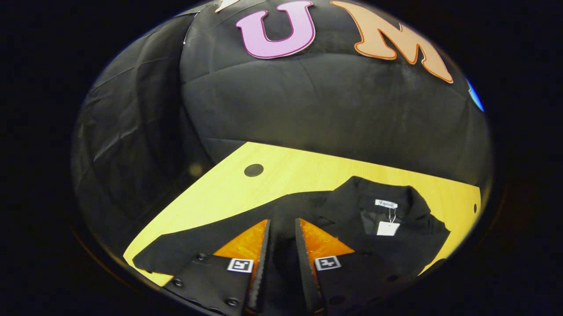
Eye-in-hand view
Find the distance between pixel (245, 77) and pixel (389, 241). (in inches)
24.1 inches
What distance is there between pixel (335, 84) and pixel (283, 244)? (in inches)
16.4 inches
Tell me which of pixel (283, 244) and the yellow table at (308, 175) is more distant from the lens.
The yellow table at (308, 175)
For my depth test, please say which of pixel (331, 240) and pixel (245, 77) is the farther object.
Pixel (245, 77)
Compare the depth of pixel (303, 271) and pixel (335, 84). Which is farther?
Pixel (335, 84)
